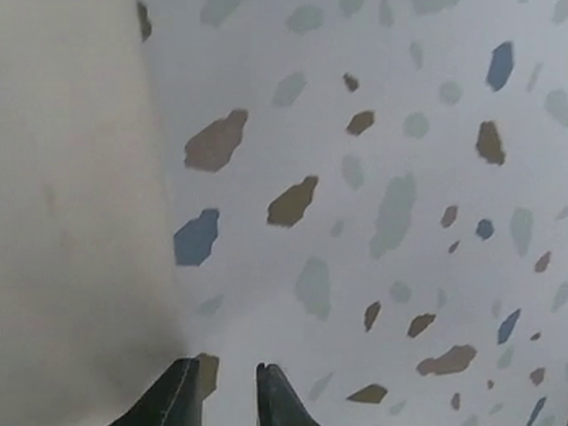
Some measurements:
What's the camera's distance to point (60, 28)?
136 millimeters.

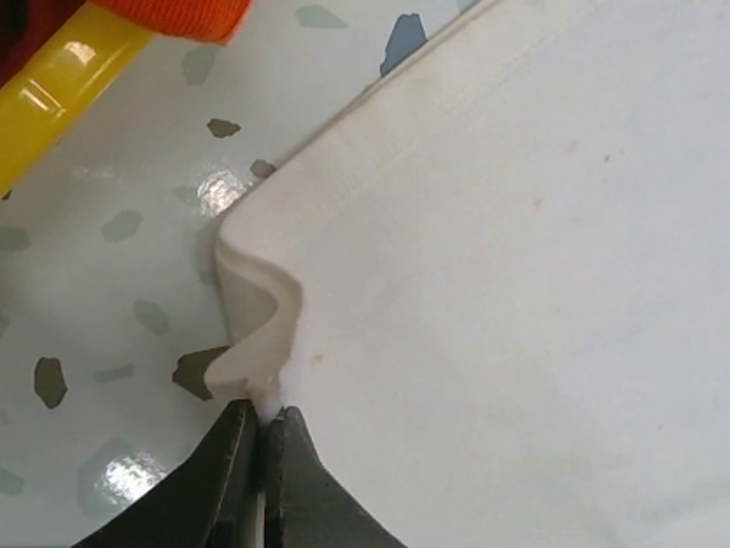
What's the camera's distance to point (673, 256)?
252 millimeters.

